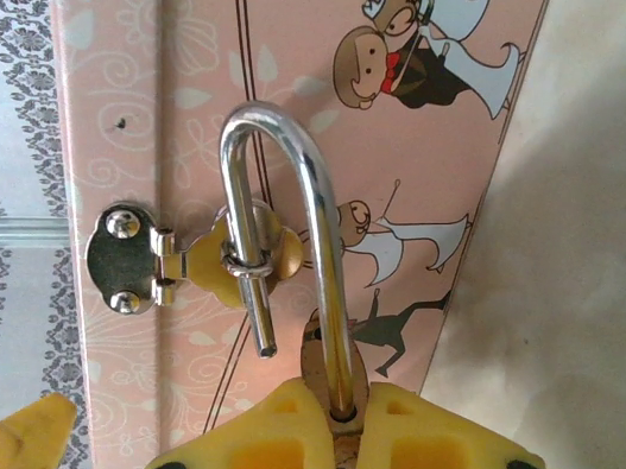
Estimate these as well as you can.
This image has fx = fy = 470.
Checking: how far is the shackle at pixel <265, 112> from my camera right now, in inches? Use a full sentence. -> The camera sees the shackle at pixel <265, 112> at a depth of 2.8 in.
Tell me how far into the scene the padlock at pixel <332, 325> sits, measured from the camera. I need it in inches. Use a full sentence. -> The distance from the camera to the padlock at pixel <332, 325> is 3.0 in.
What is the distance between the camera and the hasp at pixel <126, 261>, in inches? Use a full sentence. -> The hasp at pixel <126, 261> lies at roughly 3.7 in from the camera.
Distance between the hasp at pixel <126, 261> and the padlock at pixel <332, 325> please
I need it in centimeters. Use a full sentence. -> The hasp at pixel <126, 261> and the padlock at pixel <332, 325> sit about 4.4 cm from each other.
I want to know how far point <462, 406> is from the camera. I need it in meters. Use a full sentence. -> Point <462, 406> lies at roughly 0.116 m from the camera.
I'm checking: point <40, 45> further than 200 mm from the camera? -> yep
